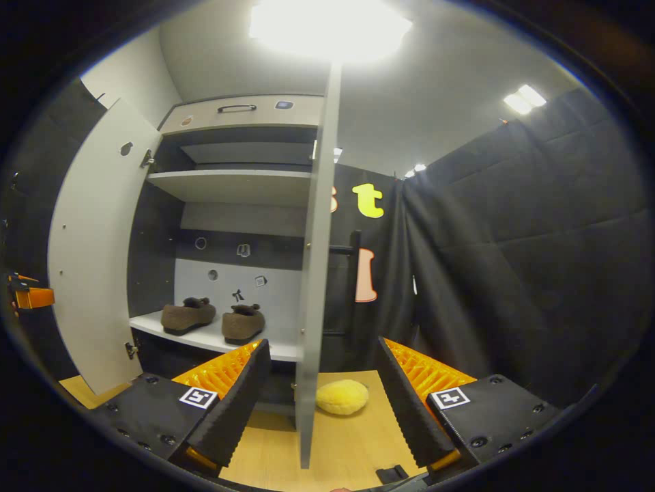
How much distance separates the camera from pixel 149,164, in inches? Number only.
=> 16.6
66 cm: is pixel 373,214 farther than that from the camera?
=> yes
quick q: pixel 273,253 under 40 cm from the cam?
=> no
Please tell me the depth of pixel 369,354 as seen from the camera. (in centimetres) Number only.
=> 109.9
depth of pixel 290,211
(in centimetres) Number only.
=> 74.9
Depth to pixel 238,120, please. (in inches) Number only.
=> 18.3
